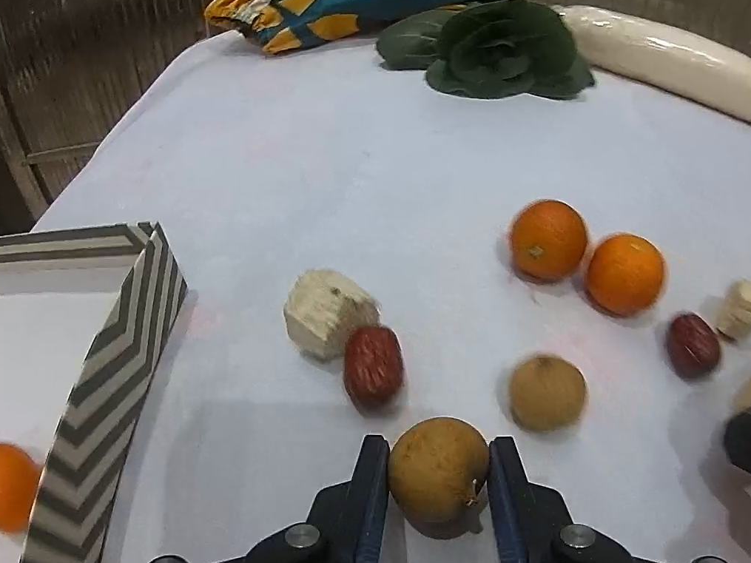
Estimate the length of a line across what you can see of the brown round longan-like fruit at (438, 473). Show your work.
True size ≈ 2.7 cm
Endpoints: (438, 417), (438, 523)
Apparent size = 523 − 417 = 106 px
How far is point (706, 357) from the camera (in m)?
0.152
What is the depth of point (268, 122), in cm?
25.7
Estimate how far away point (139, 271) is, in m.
0.129
